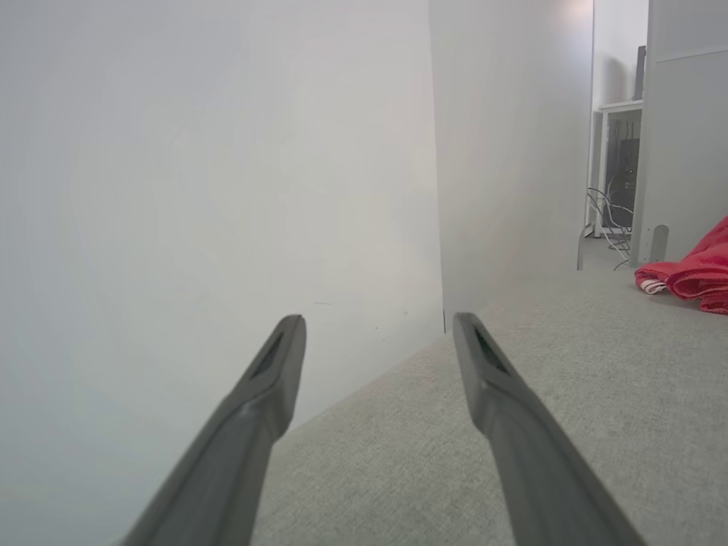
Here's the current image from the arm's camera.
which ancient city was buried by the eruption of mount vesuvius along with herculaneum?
pompeii

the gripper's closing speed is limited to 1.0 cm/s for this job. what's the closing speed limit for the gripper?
the gripper's closing speed is limited to 1.0 cm/s.

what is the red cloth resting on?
the red cloth is lying on the grey speckled surface.

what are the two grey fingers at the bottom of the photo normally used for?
gripping and picking things up

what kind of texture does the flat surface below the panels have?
fine grey speckles

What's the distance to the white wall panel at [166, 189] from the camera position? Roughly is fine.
About 12 inches from the camera.

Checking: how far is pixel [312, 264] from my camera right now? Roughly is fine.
Roughly 16 inches.

